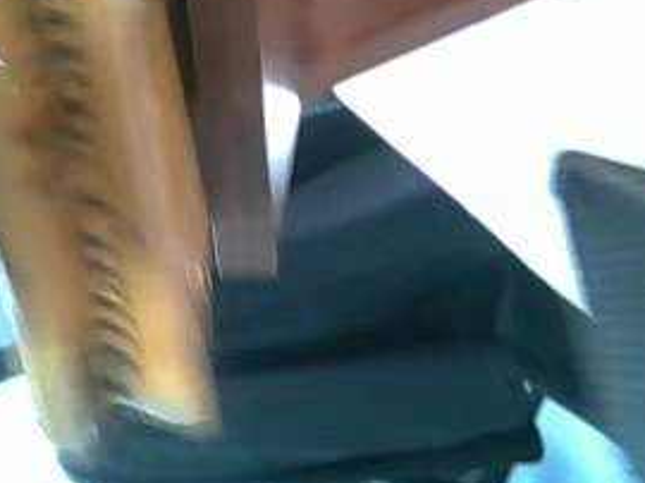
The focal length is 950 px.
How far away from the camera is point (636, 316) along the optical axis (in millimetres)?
92

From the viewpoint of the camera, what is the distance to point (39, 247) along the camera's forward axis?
9.9 cm

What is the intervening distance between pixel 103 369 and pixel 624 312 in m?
0.058

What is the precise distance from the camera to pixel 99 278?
0.338 feet

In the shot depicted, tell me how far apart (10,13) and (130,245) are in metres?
0.030

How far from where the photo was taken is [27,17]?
3.14 inches

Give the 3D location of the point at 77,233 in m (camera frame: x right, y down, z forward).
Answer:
(-0.026, -0.001, 0.098)

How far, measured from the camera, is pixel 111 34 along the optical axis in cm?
8.3

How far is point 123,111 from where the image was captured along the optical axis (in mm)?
89

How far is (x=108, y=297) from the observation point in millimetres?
105

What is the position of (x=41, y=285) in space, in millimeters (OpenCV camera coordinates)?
(-31, 5, 103)

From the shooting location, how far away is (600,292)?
0.100 metres

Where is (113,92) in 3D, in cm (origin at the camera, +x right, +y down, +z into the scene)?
(-2.0, -1.4, 8.7)

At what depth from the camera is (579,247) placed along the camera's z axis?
10.5cm
